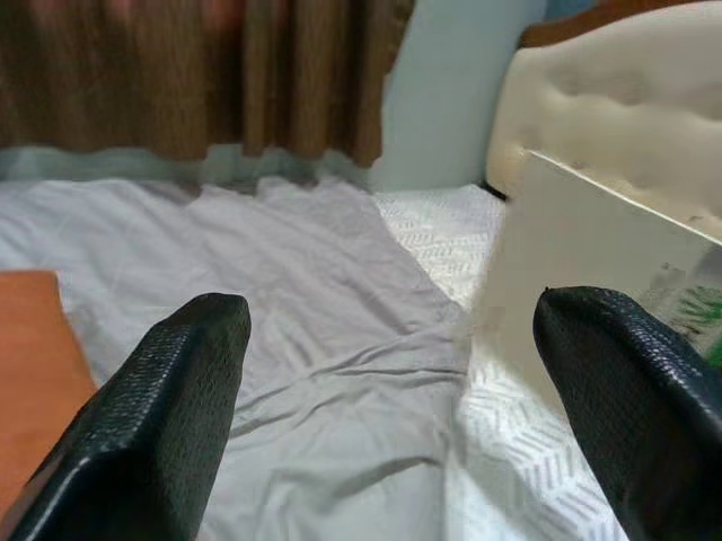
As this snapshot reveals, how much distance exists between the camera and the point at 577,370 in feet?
0.28

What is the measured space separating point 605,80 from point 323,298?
2.453ft

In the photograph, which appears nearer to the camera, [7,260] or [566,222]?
[566,222]

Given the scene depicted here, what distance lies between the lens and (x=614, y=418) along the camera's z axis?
0.07 m

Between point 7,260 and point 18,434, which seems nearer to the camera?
point 18,434

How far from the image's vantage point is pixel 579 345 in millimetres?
84

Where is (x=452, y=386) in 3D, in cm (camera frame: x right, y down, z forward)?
(10.7, 13.8, 54.0)

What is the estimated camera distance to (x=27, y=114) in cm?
87.1

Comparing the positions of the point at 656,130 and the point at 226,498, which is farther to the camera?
the point at 656,130

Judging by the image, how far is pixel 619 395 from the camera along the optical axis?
0.234ft

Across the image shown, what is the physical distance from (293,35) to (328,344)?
0.66 metres

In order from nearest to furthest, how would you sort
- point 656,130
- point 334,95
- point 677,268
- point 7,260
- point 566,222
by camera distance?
point 677,268, point 566,222, point 7,260, point 656,130, point 334,95

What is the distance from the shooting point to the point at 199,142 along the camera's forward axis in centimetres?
88.4

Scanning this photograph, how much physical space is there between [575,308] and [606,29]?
108.9cm

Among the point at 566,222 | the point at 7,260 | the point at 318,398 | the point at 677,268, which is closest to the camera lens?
the point at 677,268

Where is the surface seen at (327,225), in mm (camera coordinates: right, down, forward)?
(-70, -87, 906)

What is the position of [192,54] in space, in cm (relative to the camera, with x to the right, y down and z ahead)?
(-30.5, -38.6, 81.1)

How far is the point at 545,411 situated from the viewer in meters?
0.54

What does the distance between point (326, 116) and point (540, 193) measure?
0.73m

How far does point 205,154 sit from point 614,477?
0.95 meters

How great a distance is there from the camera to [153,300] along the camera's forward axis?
0.64 m

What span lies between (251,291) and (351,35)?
609 millimetres

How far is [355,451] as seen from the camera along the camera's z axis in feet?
1.28
